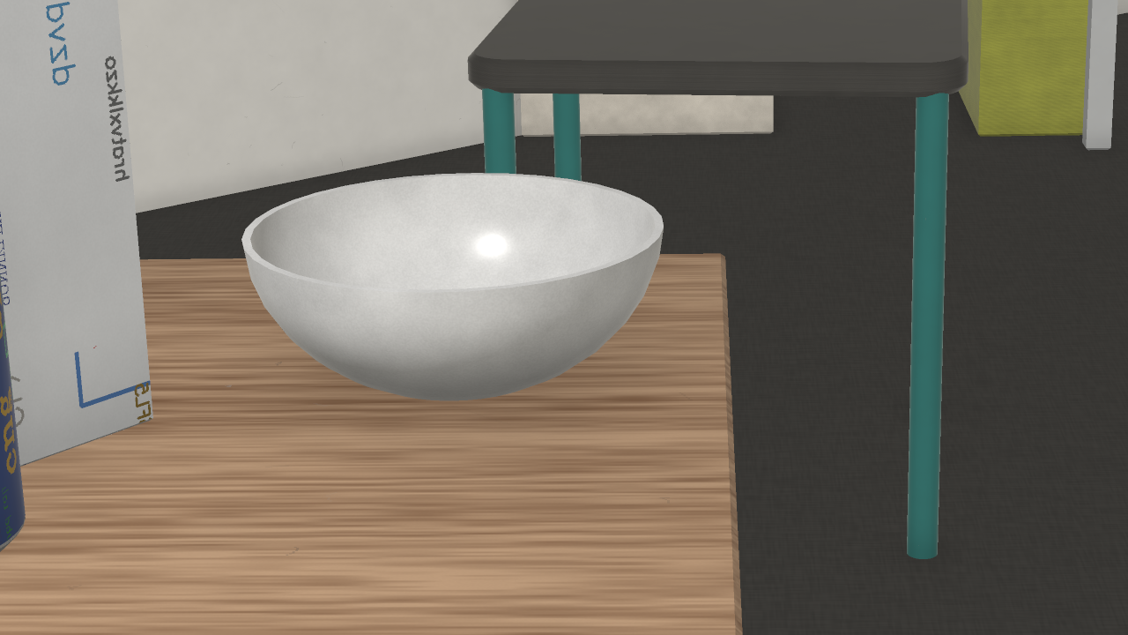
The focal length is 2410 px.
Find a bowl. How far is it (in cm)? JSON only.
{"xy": [454, 253], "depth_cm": 91.1}
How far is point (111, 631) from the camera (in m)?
0.67
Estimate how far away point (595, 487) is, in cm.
75.4
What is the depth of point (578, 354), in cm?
81.6
